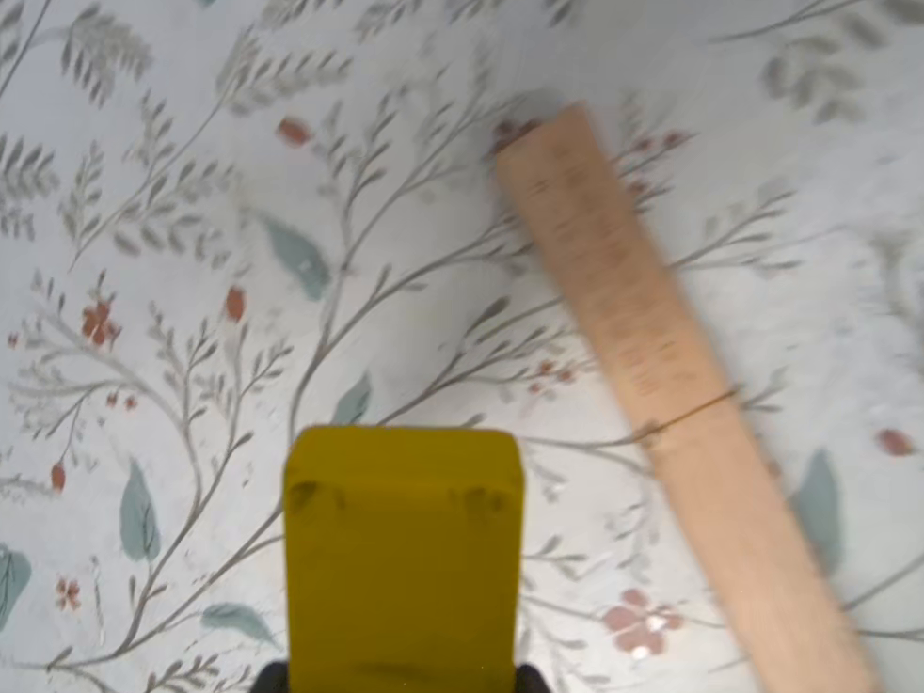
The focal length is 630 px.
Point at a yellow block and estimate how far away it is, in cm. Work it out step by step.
Pixel: (402, 503)
Opposite edges: (289, 671), (513, 671)
Span in the image = 513 - 289 = 224 px
True span ~ 2.9 cm
Depth = focal length * true span / span in the image = 630 * 2.9 / 224 = 8.2 cm
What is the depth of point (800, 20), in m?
0.15
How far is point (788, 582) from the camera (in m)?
0.15
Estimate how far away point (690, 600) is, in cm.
17.2
